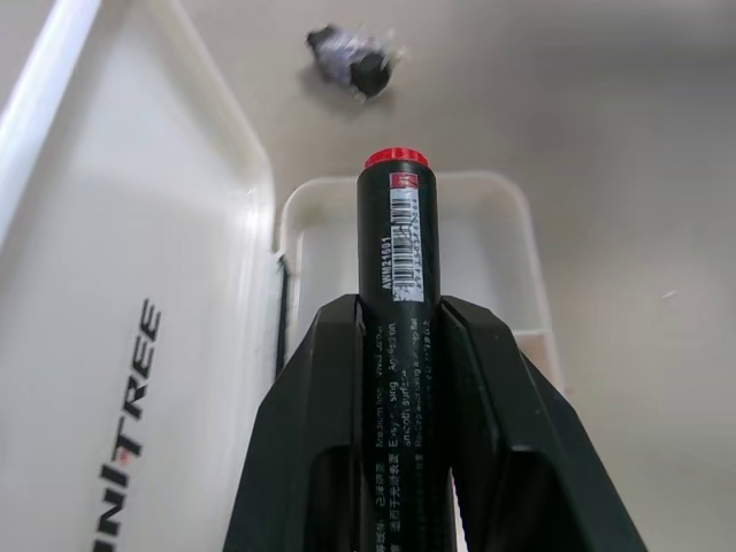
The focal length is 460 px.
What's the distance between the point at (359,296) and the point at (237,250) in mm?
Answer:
91
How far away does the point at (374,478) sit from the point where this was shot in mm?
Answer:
75
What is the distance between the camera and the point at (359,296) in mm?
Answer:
93
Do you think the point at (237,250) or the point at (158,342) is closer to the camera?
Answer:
point at (158,342)
